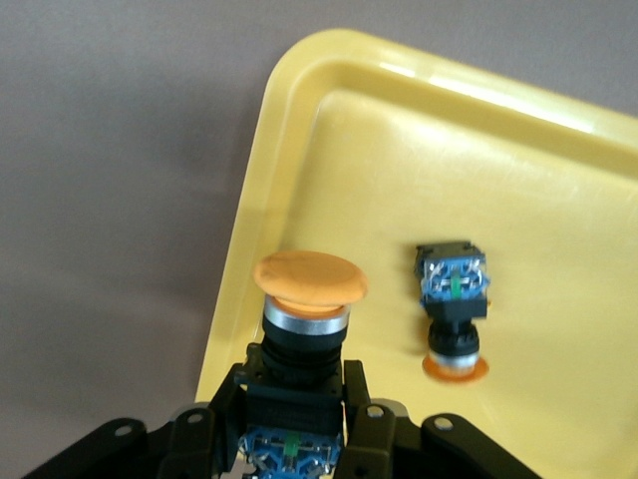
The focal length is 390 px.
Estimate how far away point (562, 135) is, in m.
0.189
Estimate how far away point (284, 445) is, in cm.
13.2
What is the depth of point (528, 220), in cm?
22.1
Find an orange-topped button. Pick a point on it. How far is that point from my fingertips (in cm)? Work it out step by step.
Where the fingertips would meet: at (295, 381), depth ~ 16.4 cm
Orange-topped button: at (306, 279), depth ~ 12.4 cm
Forward = object depth - fingertip depth = 12.4 - 16.4 = -4.0 cm
Right of the fingertips ~ 0.6 cm
Down from the fingertips ~ -4.7 cm
Total distance = sqrt(forward**2 + right**2 + down**2) = sqrt((-4.0)**2 + 0.6**2 + (-4.7)**2) = 6.2 cm
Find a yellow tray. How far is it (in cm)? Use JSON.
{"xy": [391, 147], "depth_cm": 21.5}
